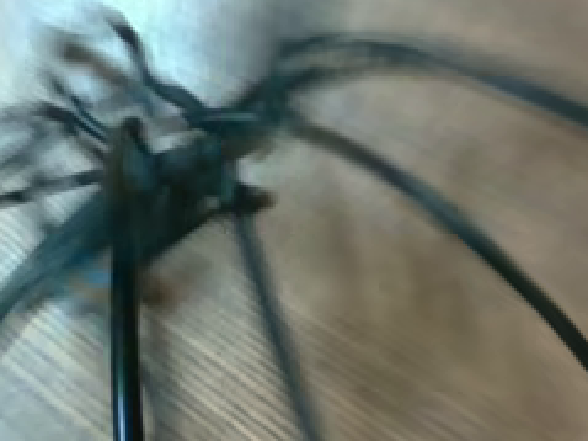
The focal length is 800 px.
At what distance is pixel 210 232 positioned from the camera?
225 mm

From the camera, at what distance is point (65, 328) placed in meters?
0.23

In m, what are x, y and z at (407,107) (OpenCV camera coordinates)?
(0.029, -0.030, 0.220)

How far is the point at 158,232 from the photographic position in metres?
0.23

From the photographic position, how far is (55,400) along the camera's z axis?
22.8 centimetres

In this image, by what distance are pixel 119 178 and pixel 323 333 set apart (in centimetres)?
7.3

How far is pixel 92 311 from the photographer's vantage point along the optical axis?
0.752 ft

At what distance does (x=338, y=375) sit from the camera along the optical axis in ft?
0.69

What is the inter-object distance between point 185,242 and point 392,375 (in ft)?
0.22

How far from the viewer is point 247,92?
0.23 meters

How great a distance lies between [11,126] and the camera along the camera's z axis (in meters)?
0.25

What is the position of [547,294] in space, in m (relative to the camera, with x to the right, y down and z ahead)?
(0.058, 0.017, 0.205)

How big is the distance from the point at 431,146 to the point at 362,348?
5.5 centimetres

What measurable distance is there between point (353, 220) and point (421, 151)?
0.03 metres

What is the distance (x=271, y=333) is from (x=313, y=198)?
0.125 ft

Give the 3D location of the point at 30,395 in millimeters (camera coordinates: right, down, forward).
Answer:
(-78, 53, 230)

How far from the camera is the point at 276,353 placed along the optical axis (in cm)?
21.6

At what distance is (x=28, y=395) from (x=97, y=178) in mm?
68

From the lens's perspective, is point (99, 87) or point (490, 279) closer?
point (490, 279)

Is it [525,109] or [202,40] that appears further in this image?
[202,40]

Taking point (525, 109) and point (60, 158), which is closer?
point (525, 109)
